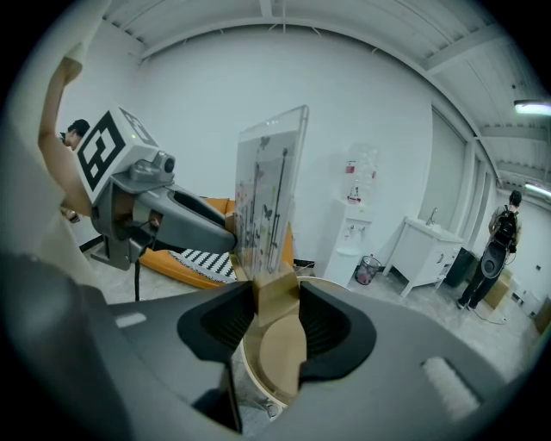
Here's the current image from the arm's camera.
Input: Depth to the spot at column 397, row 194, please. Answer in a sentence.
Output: The spot at column 397, row 194 has a depth from the camera of 1060 mm.
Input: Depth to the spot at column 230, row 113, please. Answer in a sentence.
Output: The spot at column 230, row 113 has a depth from the camera of 959 mm.
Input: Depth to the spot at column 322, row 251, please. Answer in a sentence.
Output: The spot at column 322, row 251 has a depth from the camera of 1183 mm.
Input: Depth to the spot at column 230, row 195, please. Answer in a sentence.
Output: The spot at column 230, row 195 has a depth from the camera of 1190 mm.
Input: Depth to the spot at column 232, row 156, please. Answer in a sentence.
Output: The spot at column 232, row 156 has a depth from the camera of 1080 mm.
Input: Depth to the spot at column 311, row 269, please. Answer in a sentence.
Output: The spot at column 311, row 269 has a depth from the camera of 1355 mm.
